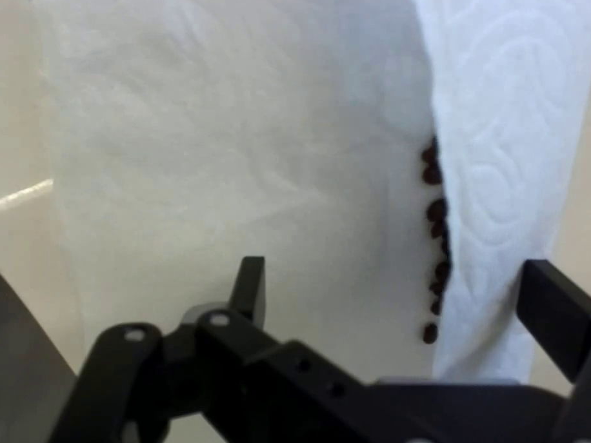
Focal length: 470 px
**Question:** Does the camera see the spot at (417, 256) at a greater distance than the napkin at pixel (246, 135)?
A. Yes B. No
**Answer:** A

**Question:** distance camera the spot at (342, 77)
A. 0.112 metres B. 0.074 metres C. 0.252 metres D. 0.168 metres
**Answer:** D

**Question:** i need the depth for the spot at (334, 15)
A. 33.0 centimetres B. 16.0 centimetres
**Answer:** B

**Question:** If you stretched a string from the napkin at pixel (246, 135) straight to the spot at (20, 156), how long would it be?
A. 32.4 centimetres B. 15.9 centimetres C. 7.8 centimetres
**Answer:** C

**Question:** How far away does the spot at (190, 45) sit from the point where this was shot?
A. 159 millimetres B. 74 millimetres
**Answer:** A

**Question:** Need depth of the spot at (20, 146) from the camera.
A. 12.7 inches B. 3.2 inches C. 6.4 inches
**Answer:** C

